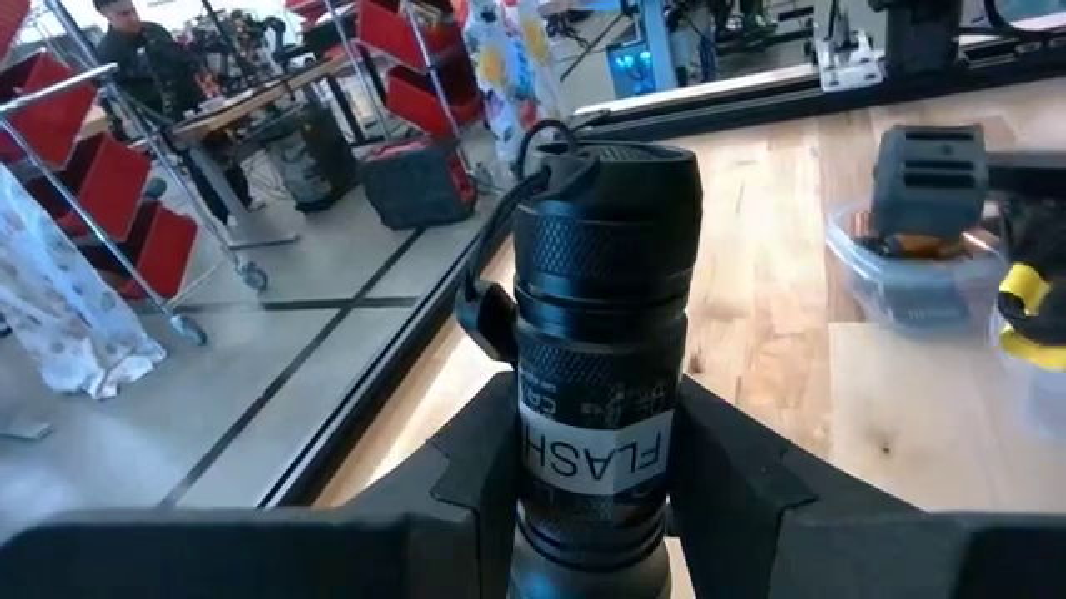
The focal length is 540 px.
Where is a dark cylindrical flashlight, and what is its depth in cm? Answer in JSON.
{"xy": [608, 223], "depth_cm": 7.0}
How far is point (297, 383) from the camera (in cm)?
196.7
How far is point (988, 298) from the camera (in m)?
0.287
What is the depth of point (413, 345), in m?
0.408
